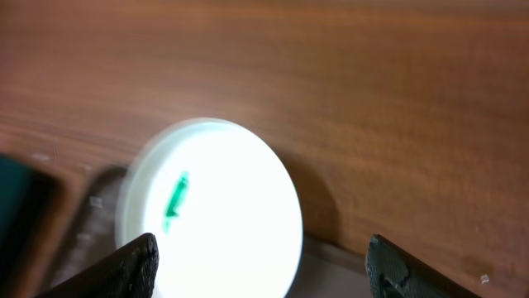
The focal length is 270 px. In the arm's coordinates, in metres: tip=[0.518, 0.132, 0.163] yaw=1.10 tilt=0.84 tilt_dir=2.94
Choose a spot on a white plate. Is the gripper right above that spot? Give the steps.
White plate: pixel (230, 240)
Where the gripper would land: (315, 251)
Error right in the picture ≈ -0.085 m
Error up in the picture ≈ 0.010 m
Picture right, in the arm's axes = (cos(yaw), sin(yaw)) = (cos(1.10), sin(1.10)) = (0.454, 0.891)
Picture up, in the arm's axes = (-sin(yaw), cos(yaw)) = (-0.891, 0.454)
Move = error right × picture right + error up × picture up = -0.085 × (0.454, 0.891) + 0.010 × (-0.891, 0.454) = (-0.048, -0.071) m
Target = tip + move = (0.518, 0.132) + (-0.048, -0.071) = (0.470, 0.061) m
Distance to move = √((-0.048)² + (-0.071)²) = 0.086 m
Lined up (within 0.02 m)? 0.086 ≥ 0.02, so no
